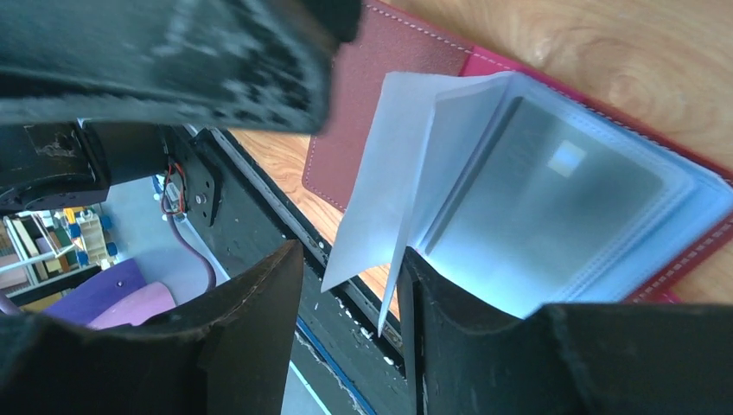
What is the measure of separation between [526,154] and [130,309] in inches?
23.45

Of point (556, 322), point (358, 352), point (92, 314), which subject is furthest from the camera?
point (92, 314)

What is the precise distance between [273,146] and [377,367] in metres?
0.172

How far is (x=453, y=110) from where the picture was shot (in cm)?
12.1

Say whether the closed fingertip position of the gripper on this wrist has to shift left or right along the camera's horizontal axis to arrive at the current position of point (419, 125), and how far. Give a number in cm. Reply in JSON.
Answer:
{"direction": "right", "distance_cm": 2.5}

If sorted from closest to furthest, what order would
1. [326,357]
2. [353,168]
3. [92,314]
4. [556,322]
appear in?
[556,322]
[353,168]
[326,357]
[92,314]

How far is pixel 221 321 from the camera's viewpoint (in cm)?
7.1

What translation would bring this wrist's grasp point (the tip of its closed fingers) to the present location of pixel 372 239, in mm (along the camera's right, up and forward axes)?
(10, 4, 5)

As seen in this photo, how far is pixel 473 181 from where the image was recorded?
0.153 m

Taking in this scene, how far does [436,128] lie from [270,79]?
8.0 cm

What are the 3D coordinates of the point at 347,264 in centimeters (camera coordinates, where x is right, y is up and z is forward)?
(-0.7, -2.5, 16.0)

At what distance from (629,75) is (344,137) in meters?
0.113

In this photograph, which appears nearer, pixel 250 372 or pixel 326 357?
pixel 250 372

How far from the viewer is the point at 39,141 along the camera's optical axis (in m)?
0.279

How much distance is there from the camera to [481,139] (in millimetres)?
145

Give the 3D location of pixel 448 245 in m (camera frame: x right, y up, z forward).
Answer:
(0.040, -0.019, 0.172)

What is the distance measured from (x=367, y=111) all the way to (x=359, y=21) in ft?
0.314

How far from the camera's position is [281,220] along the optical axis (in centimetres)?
29.8

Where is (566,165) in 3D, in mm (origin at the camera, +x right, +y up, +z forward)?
(70, 14, 126)

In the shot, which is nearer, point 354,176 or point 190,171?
point 354,176

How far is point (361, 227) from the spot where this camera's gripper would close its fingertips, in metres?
0.011

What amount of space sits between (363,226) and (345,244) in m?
0.012

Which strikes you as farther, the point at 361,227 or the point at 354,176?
the point at 354,176

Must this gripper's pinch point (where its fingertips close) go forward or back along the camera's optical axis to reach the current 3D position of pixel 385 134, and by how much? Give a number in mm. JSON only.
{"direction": "back", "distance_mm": 23}

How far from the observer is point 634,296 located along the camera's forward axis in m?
0.126

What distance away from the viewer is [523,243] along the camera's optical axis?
0.480 feet

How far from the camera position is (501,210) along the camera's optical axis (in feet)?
0.486
